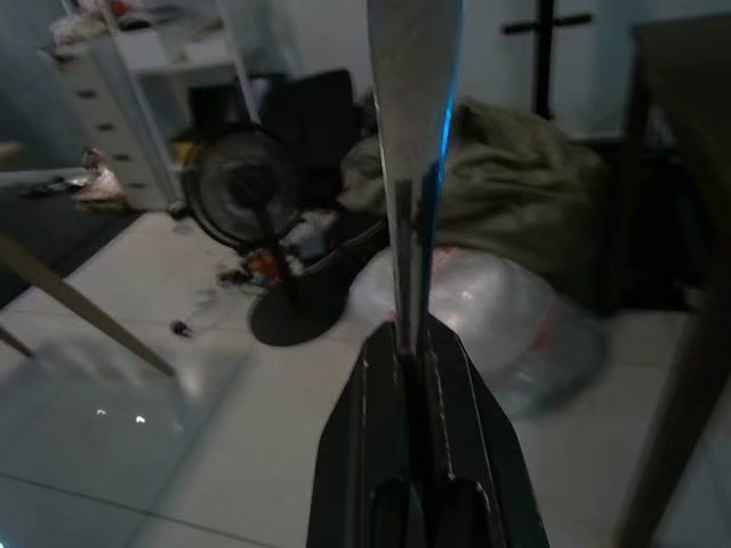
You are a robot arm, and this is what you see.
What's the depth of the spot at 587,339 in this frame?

101.8 centimeters

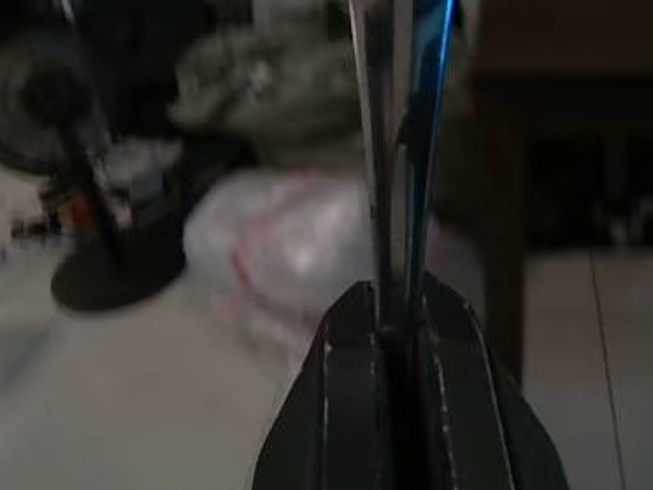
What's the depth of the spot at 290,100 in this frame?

113.0 centimeters

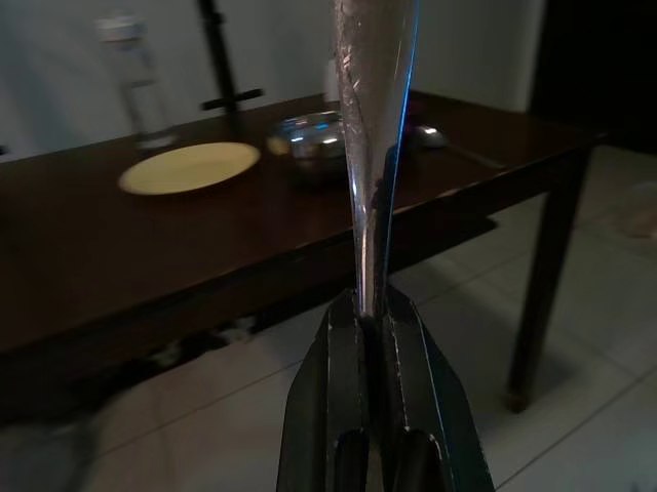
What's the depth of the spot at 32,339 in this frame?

35.2 centimeters

